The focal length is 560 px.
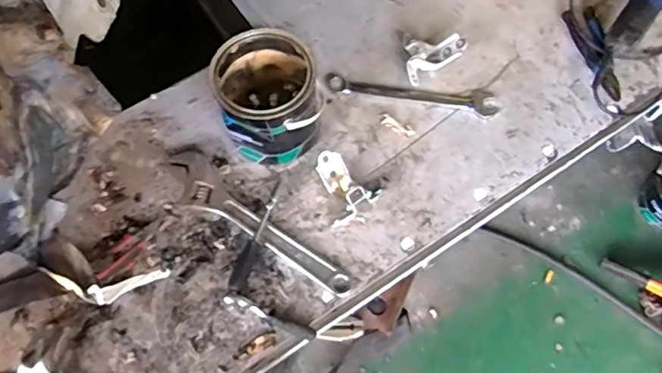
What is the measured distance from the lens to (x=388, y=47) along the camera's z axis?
1045 mm

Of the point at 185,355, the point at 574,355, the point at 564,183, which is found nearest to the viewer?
the point at 185,355

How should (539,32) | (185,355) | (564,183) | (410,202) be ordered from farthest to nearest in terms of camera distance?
(564,183) > (539,32) > (410,202) > (185,355)

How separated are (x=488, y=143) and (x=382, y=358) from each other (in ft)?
2.054

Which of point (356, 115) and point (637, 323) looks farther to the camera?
point (637, 323)

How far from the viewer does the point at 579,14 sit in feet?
3.511

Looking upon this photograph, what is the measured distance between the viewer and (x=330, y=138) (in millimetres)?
964

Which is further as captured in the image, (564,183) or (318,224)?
(564,183)

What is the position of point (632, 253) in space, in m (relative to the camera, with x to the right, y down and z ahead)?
(0.795, 0.177, 1.478)

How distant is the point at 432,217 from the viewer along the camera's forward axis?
0.902m

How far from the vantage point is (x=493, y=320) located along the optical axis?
54.44 inches

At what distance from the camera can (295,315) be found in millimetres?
841

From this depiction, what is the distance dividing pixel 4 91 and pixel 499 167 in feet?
2.423

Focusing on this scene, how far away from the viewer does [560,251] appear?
1454mm

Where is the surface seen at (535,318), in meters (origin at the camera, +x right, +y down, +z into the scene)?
(0.506, 0.325, 1.386)

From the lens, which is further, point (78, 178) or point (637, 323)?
point (637, 323)

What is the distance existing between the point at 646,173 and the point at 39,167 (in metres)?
1.523

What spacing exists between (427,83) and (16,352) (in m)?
0.793

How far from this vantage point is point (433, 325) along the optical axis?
138.1cm

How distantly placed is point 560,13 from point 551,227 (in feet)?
1.996

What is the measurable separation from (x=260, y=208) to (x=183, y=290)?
0.173m

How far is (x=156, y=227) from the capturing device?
892 mm

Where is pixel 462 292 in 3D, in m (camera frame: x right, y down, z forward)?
(0.331, 0.266, 1.415)
